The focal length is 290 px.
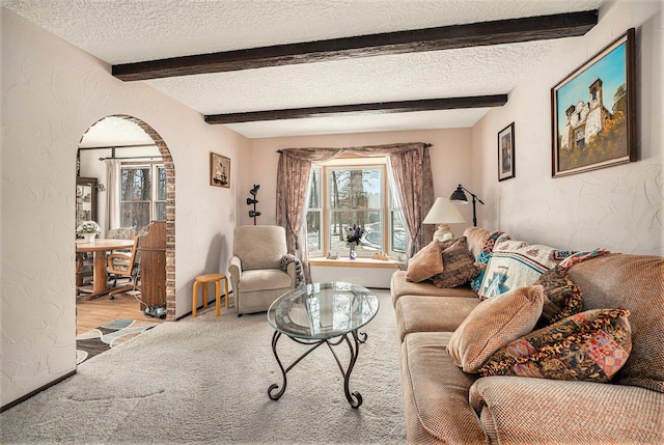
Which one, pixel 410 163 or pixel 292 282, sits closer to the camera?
pixel 292 282

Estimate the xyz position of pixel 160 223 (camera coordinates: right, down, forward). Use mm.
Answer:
(-1972, 12, 3355)

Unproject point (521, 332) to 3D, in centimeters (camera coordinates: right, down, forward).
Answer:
(69, 40, 107)

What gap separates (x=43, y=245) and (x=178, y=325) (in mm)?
1452

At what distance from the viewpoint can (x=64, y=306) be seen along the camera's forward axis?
6.81ft

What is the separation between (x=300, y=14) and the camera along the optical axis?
1785 millimetres

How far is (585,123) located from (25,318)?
367cm

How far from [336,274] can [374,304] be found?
2299 millimetres

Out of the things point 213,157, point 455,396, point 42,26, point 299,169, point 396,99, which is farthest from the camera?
point 299,169

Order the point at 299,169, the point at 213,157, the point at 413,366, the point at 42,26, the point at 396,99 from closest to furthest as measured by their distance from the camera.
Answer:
the point at 413,366 → the point at 42,26 → the point at 396,99 → the point at 213,157 → the point at 299,169

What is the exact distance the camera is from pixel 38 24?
6.13 ft

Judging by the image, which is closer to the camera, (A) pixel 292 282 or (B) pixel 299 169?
(A) pixel 292 282

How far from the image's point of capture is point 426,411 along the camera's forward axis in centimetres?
99

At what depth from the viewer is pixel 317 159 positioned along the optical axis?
4.41m

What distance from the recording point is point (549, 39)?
2.03m

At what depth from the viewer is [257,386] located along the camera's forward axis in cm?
193

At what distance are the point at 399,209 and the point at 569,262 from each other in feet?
9.50

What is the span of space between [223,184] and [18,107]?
2311mm

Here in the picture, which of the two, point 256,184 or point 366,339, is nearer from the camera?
point 366,339

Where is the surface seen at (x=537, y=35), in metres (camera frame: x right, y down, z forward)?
(1.30, -1.18, 1.85)

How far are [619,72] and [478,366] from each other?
1645mm

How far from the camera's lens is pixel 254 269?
3.73 meters

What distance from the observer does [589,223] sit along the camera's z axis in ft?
5.79
